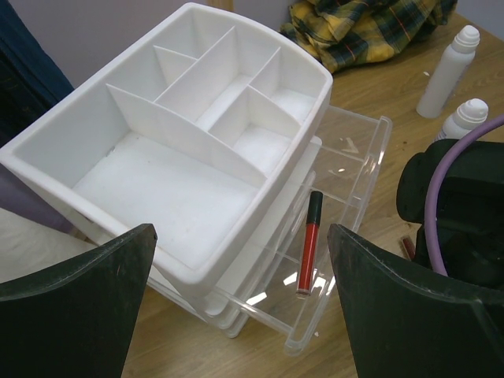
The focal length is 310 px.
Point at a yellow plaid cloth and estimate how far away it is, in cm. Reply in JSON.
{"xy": [345, 33], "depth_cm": 59.6}
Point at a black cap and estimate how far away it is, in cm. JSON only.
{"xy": [313, 216], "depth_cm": 30.0}
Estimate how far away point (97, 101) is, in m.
0.257
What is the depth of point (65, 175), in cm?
25.7
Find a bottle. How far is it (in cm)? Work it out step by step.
Location: (459, 54)
Edge pixels: (437, 65), (460, 79)
Apparent size = sqrt((460 - 437)**2 + (79 - 65)**2) = 27 px
True size ~ 4.2 cm
Depth = focal length * true size / apparent size = 310 * 4.2 / 27 = 48.2 cm
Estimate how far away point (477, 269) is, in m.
0.253
